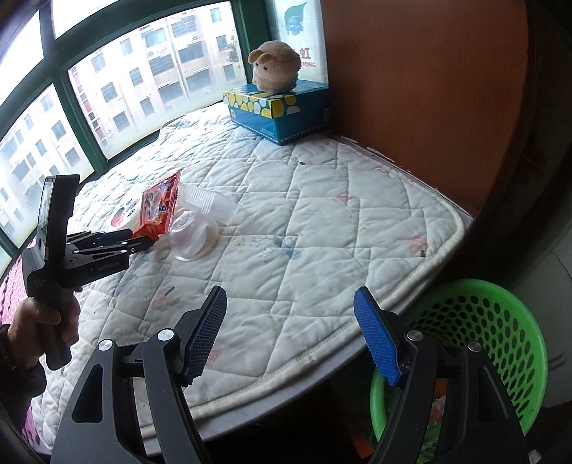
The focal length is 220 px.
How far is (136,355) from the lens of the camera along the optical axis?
0.063 meters

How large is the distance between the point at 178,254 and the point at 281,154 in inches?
8.83

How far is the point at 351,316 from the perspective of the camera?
174 mm

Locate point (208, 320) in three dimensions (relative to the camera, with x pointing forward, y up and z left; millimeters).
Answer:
(90, -39, 34)

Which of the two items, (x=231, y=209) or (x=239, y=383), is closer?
(x=239, y=383)

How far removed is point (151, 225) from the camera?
0.801 feet

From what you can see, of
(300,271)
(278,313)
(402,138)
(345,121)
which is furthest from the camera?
(345,121)

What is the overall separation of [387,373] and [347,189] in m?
0.239

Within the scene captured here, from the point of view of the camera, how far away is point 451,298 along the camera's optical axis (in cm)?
23.5

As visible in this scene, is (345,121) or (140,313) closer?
(140,313)

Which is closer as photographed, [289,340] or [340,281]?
[289,340]

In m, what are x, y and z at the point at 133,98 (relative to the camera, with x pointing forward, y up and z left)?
(0.484, 0.412, 0.474)

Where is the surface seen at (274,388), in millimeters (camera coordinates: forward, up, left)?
(147, -125, 10)

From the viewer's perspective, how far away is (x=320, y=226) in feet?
0.797

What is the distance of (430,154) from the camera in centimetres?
23.4

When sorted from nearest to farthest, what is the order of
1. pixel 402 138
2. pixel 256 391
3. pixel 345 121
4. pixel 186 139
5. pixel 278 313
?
pixel 256 391 < pixel 278 313 < pixel 402 138 < pixel 345 121 < pixel 186 139

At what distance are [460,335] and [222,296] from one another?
1.282ft

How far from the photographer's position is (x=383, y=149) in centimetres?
30.5

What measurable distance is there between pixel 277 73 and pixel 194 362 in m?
0.365

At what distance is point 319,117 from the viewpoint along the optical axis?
369 mm

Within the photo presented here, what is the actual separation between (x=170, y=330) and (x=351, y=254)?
178 millimetres

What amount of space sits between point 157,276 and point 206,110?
56.4cm

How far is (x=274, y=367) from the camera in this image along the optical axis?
15.6 centimetres
